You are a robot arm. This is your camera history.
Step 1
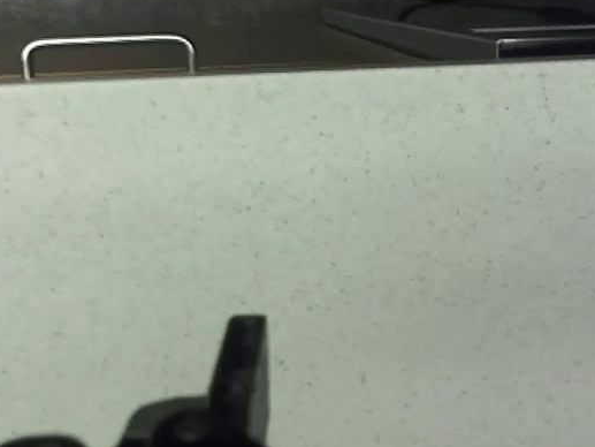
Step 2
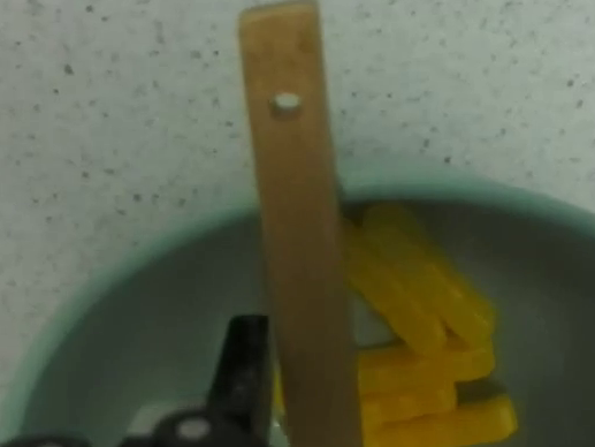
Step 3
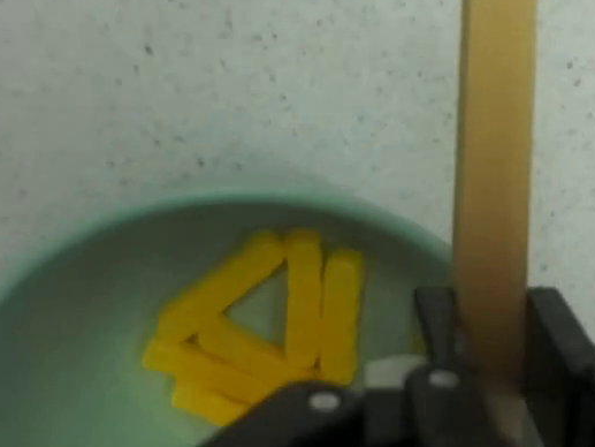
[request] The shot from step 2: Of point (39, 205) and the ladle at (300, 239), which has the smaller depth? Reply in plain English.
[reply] The ladle at (300, 239) is closer.
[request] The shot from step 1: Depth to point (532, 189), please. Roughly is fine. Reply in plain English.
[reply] 48 cm from the camera.
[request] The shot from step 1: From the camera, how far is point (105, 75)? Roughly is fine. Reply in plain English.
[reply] Estimated at 44 cm.
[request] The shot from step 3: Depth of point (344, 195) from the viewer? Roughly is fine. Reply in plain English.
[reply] The camera is 29 cm from point (344, 195).
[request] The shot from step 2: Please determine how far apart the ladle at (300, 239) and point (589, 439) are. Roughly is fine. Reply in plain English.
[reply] About 15 cm.
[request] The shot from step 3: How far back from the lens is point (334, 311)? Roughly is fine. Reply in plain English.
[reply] It's 30 cm away.
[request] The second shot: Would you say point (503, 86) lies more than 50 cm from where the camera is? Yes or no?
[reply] No.
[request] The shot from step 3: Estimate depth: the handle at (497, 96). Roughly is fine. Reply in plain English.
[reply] Depth: 16 cm.
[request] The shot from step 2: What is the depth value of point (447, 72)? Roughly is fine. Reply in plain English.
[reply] Looks like 23 cm.
